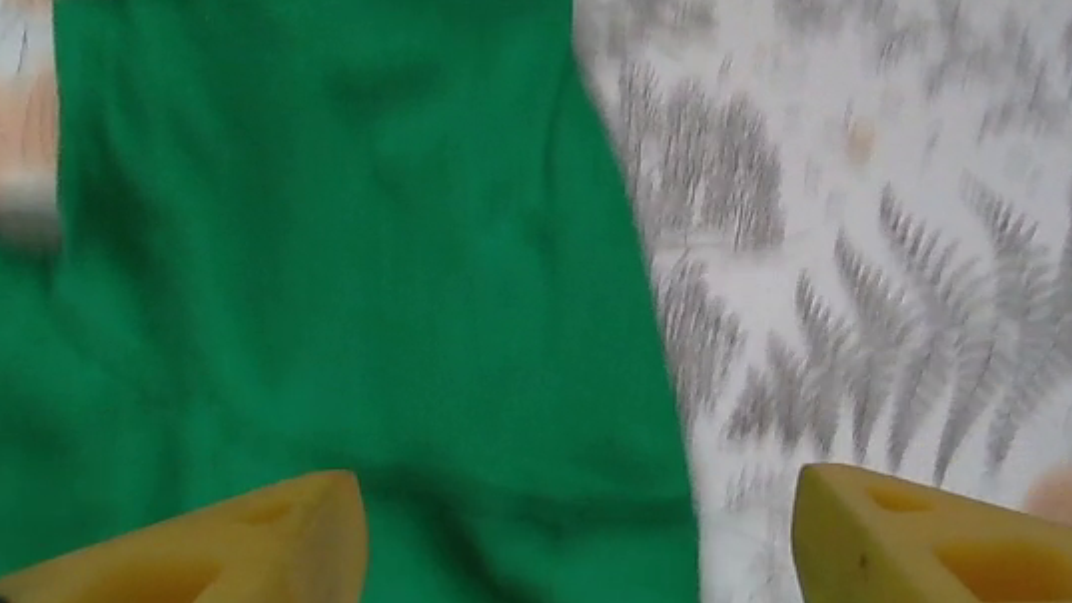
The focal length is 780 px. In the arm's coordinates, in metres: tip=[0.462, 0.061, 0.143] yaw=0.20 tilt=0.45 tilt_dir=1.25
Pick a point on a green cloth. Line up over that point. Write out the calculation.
Green cloth: pixel (354, 248)
Spot straight below the gripper: (473, 322)
Gap right in the image ≈ -0.030 m
Gap up in the image ≈ 0.020 m
Image right, in the arm's axes = (cos(yaw), sin(yaw)) = (cos(0.20), sin(0.20)) = (0.980, 0.199)
Image up, in the arm's axes = (-sin(yaw), cos(yaw)) = (-0.199, 0.980)
Move = gap right × image right + gap up × image up = -0.030 × (0.980, 0.199) + 0.020 × (-0.199, 0.980) = (-0.033, 0.014) m
Goal = tip + move = (0.462, 0.061) + (-0.033, 0.014) = (0.429, 0.075) m
Length of the move = √((-0.033)² + 0.014²) = 0.036 m
Lined up already (within 0.02 m)? 0.036 ≥ 0.02, so no
